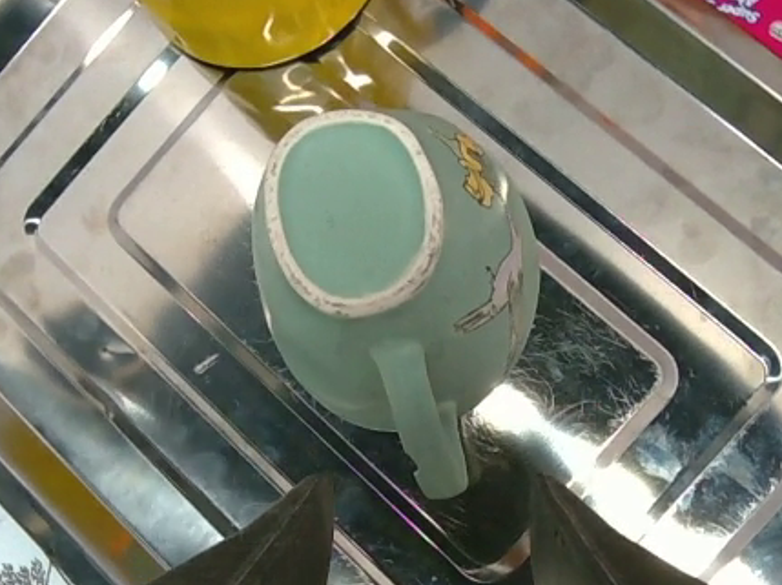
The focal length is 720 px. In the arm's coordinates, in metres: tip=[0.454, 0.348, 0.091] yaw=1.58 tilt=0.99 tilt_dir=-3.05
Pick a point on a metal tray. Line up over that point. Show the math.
Metal tray: at (764, 407)
Going straight down, the gripper lands at: (451, 485)
Error right in the picture ≈ 0.089 m
Error up in the picture ≈ 0.022 m
Picture right, in the arm's axes = (cos(yaw), sin(yaw)) = (cos(1.58), sin(1.58)) = (-0.009, 1.000)
Picture up, in the arm's axes = (-sin(yaw), cos(yaw)) = (-1.000, -0.009)
Move = error right · picture right + error up · picture up = 0.089 · (-0.009, 1.000) + 0.022 · (-1.000, -0.009) = (-0.023, 0.089) m
New position = tip + move = (0.454, 0.348) + (-0.023, 0.089) = (0.431, 0.437) m
Distance to move = √((-0.023)² + 0.089²) = 0.092 m
Lined up already (within 0.02 m)? 0.092 ≥ 0.02, so no
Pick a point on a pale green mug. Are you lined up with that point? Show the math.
Pale green mug: at (391, 279)
Going straight down, the gripper lands at: (451, 485)
Error right in the picture ≈ -0.010 m
Error up in the picture ≈ 0.046 m
Picture right, in the arm's axes = (cos(yaw), sin(yaw)) = (cos(1.58), sin(1.58)) = (-0.009, 1.000)
Picture up, in the arm's axes = (-sin(yaw), cos(yaw)) = (-1.000, -0.009)
Move = error right · picture right + error up · picture up = -0.010 · (-0.009, 1.000) + 0.046 · (-1.000, -0.009) = (-0.046, -0.010) m
New position = tip + move = (0.454, 0.348) + (-0.046, -0.010) = (0.408, 0.338) m
Distance to move = √((-0.046)² + (-0.010)²) = 0.047 m
Lined up (within 0.02 m)? 0.047 ≥ 0.02, so no
